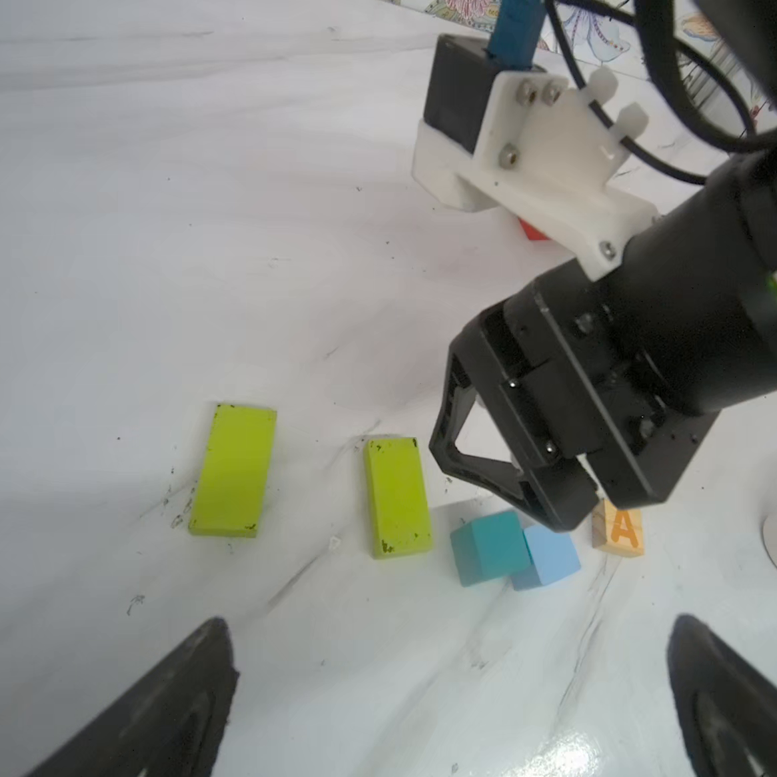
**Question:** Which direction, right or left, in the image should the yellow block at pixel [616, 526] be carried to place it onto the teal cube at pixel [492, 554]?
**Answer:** Left.

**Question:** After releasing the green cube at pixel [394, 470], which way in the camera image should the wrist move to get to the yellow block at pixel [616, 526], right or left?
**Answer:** Right.

